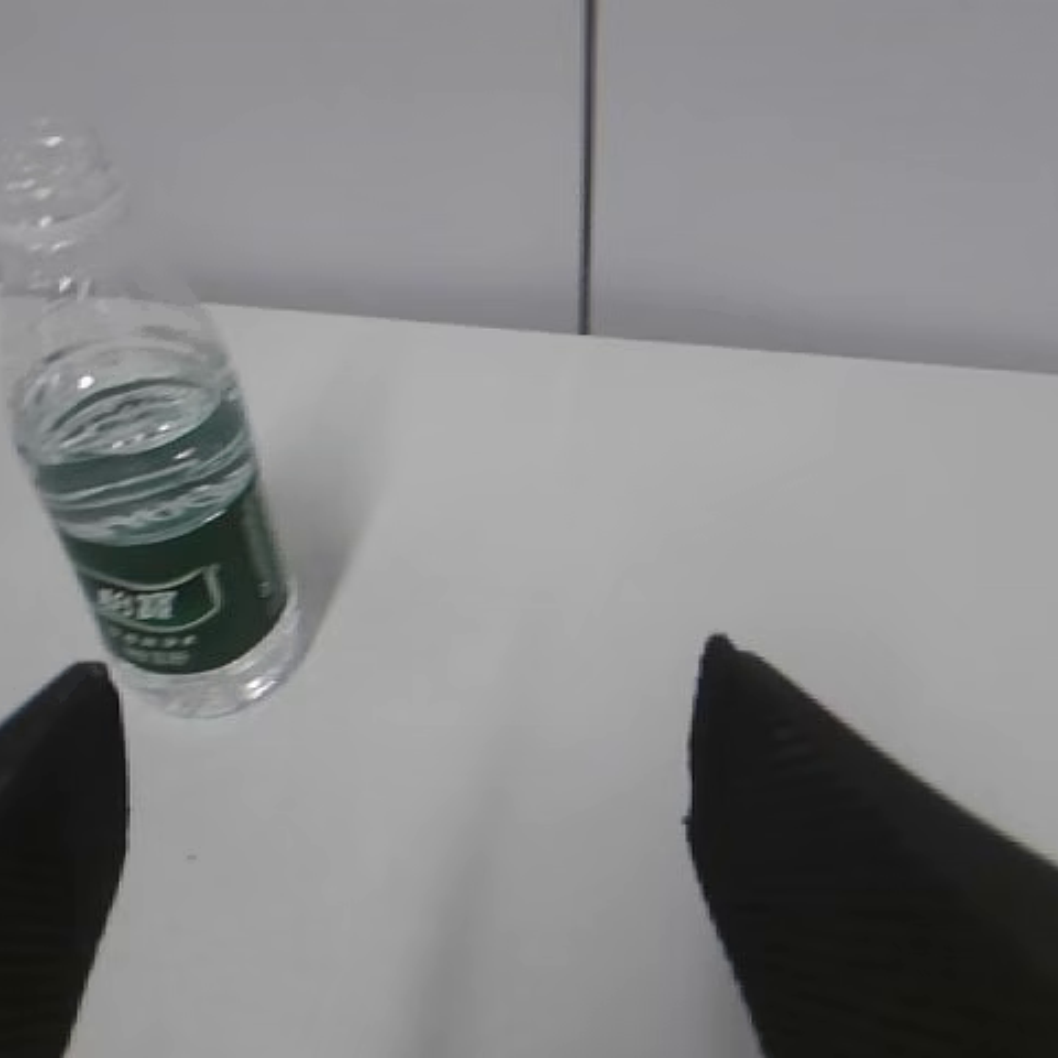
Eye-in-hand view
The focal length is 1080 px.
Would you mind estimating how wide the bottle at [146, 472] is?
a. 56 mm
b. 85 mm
a
